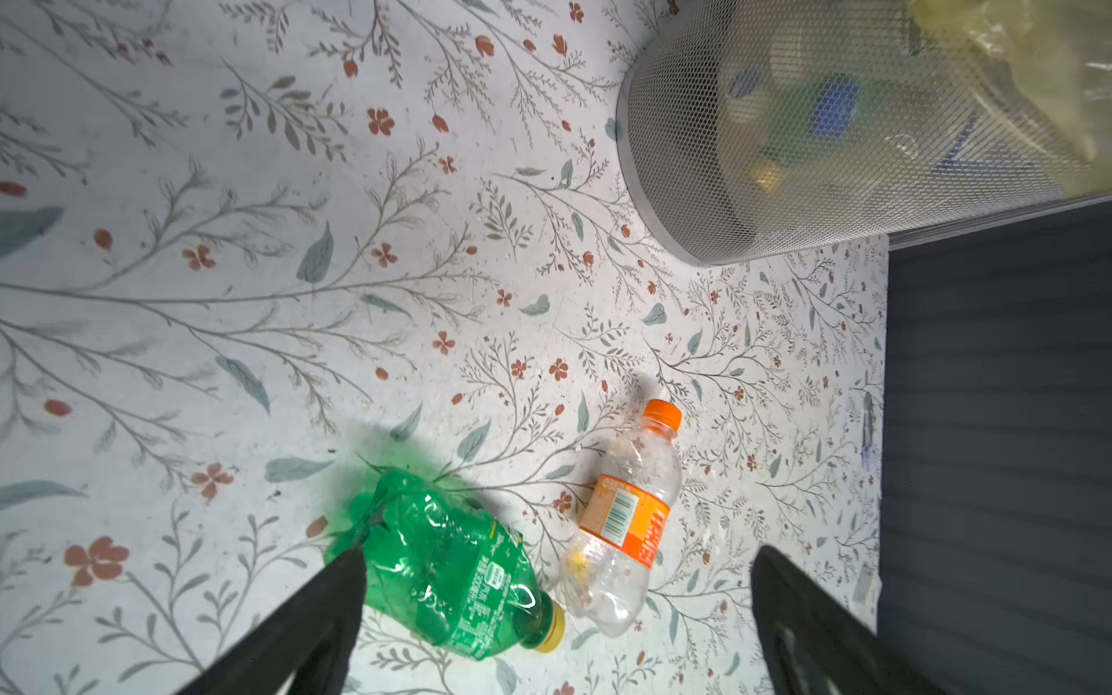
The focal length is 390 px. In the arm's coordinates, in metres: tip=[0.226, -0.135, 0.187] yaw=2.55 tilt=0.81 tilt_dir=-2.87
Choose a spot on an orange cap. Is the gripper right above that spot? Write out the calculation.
Orange cap: pixel (662, 411)
Going straight down, the gripper lands at: (408, 471)
Gap right in the picture ≈ 0.188 m
Gap up in the picture ≈ 0.027 m
Picture right, in the arm's axes = (cos(yaw), sin(yaw)) = (cos(2.55), sin(2.55)) = (-0.830, 0.558)
Picture up, in the arm's axes = (-sin(yaw), cos(yaw)) = (-0.558, -0.830)
Move = gap right × picture right + gap up × picture up = 0.188 × (-0.830, 0.558) + 0.027 × (-0.558, -0.830) = (-0.171, 0.082) m
Goal = tip + move = (0.226, -0.135) + (-0.171, 0.082) = (0.055, -0.053) m
Distance to move = √((-0.171)² + 0.082²) = 0.190 m
Lined up (within 0.02 m)? 0.190 ≥ 0.02, so no
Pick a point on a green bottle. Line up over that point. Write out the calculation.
Green bottle: pixel (449, 570)
Going straight down, the gripper lands at: (408, 471)
Gap right in the picture ≈ 0.021 m
Gap up in the picture ≈ -0.049 m
Picture right, in the arm's axes = (cos(yaw), sin(yaw)) = (cos(2.55), sin(2.55)) = (-0.830, 0.558)
Picture up, in the arm's axes = (-sin(yaw), cos(yaw)) = (-0.558, -0.830)
Move = gap right × picture right + gap up × picture up = 0.021 × (-0.830, 0.558) + (-0.049) × (-0.558, -0.830) = (0.010, 0.052) m
Goal = tip + move = (0.226, -0.135) + (0.010, 0.052) = (0.236, -0.083) m
Distance to move = √(0.010² + 0.052²) = 0.053 m
Lined up before moving (within 0.02 m)? 0.053 ≥ 0.02, so no
